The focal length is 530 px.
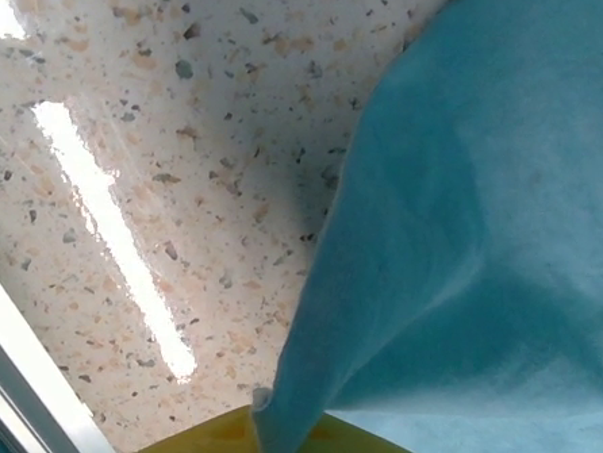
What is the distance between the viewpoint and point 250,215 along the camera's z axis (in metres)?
0.119

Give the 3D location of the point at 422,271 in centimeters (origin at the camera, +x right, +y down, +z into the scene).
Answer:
(2.7, 1.0, 12.1)

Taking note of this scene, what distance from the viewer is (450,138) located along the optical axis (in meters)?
0.115

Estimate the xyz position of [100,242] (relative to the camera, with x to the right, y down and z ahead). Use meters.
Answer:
(-0.046, 0.004, 0.117)

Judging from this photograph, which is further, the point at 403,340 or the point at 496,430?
the point at 496,430

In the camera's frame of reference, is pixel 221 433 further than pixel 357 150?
No

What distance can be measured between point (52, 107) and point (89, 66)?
0.038 feet

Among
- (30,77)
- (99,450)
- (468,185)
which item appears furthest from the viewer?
(99,450)

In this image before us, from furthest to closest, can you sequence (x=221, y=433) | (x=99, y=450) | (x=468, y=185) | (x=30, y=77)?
(x=99, y=450) → (x=468, y=185) → (x=30, y=77) → (x=221, y=433)

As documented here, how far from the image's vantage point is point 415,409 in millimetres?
135

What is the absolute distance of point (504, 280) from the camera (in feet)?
0.438

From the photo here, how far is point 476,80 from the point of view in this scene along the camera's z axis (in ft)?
0.359

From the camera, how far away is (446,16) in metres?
0.103

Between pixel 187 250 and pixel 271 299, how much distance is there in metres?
0.025

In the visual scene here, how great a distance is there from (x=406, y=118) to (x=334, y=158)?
0.055 feet

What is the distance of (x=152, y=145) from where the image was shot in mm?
108

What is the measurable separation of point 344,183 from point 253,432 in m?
0.055

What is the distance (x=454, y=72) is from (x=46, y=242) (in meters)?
0.095

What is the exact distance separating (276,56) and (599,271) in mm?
97

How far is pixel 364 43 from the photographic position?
0.104 metres

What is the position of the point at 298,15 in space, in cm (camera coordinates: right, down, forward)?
(-0.1, -4.0, 10.0)

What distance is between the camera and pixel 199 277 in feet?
0.409

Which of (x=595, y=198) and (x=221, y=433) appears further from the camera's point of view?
(x=595, y=198)
